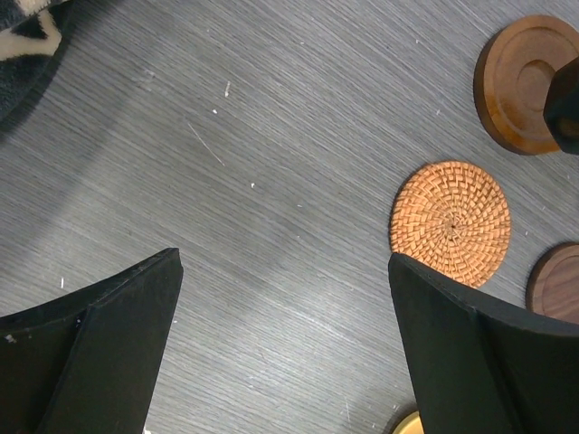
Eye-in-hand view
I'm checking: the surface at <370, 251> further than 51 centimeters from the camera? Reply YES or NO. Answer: NO
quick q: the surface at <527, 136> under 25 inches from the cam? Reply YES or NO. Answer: YES
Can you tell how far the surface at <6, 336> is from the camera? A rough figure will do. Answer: About 6 centimeters
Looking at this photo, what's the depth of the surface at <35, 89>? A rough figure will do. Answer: About 22 centimeters
